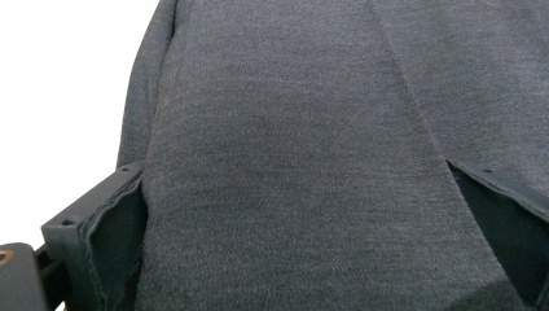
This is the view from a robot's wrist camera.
### Length of the straight line joining pixel (67,244) and pixel (0,135)?
a) 56 cm b) 23 cm c) 15 cm d) 36 cm
c

### What's the depth of pixel (65,242) in this frame?
a) 6 cm b) 3 cm
a

### For pixel (67,244) and pixel (0,135), whose distance to the camera is larger?
a) pixel (0,135) b) pixel (67,244)
a

